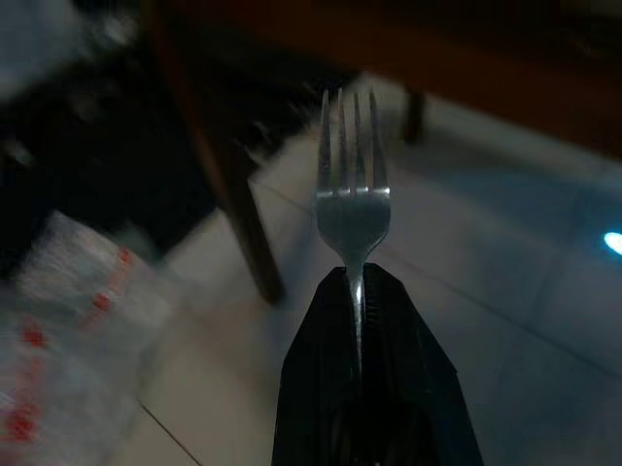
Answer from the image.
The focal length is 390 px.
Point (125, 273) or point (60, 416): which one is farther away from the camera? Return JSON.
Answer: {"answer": "point (125, 273)"}
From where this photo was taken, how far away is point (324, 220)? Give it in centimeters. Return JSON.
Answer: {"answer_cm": 11.5}
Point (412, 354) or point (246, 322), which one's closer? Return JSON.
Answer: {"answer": "point (412, 354)"}
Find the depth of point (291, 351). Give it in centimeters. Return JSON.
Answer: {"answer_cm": 7.8}
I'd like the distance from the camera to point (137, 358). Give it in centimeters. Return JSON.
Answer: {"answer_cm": 80.6}
